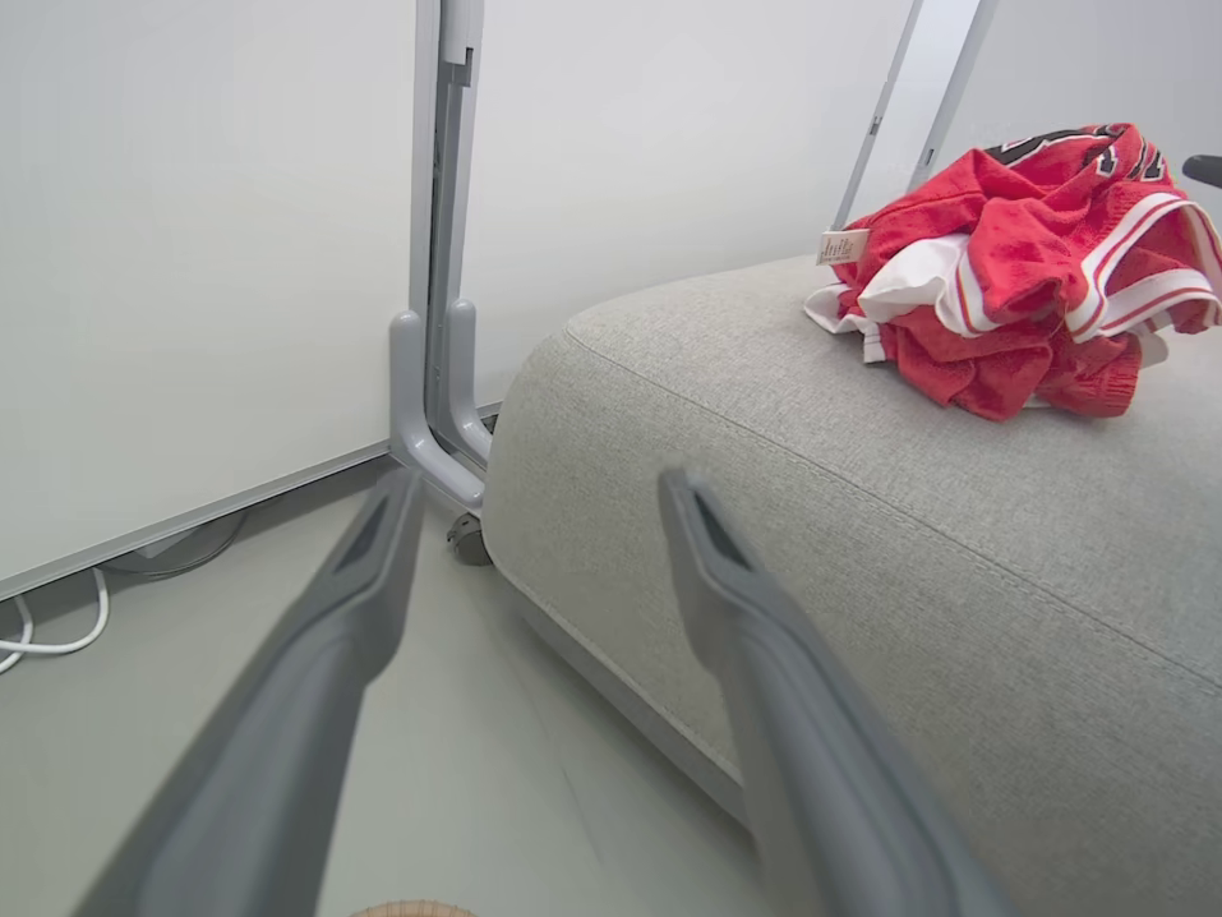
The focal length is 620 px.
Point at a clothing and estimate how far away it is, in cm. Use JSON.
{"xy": [1022, 270], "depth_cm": 31.6}
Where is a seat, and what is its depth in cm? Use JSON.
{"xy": [891, 534], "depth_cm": 31.5}
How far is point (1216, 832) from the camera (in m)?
0.233
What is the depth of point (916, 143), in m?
1.277
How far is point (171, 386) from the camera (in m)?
0.540
